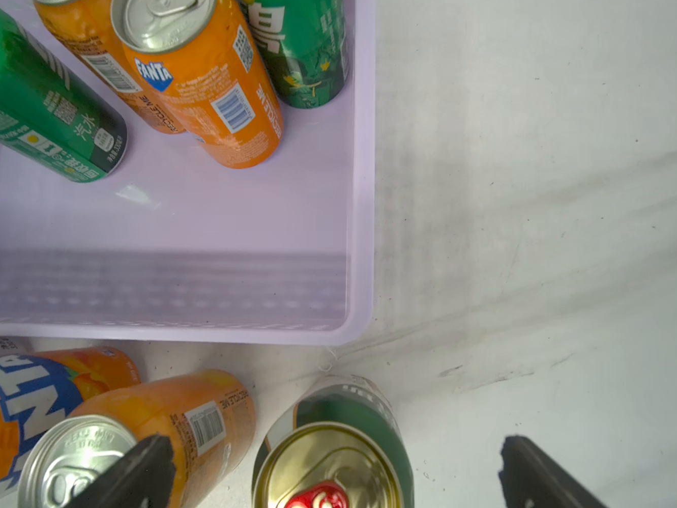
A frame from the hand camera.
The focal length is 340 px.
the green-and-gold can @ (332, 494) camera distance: 121 mm
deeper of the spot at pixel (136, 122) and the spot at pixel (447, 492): the spot at pixel (136, 122)
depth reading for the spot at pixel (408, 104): 271 mm
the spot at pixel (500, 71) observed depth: 268 mm
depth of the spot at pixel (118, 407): 143 mm
